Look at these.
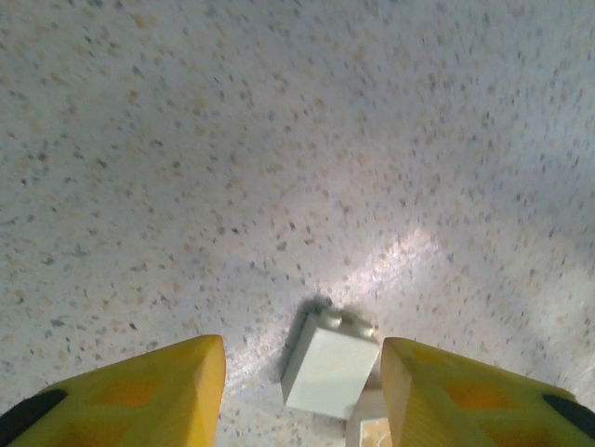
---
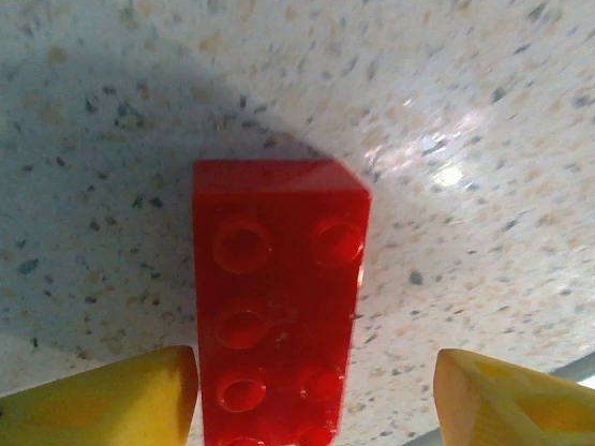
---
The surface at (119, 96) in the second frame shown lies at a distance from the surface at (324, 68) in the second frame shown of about 39 millimetres.
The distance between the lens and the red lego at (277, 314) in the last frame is 80 millimetres.
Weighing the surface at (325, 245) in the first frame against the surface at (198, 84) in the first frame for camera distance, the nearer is the surface at (198, 84) in the first frame.
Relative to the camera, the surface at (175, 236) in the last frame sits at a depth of 90 millimetres.
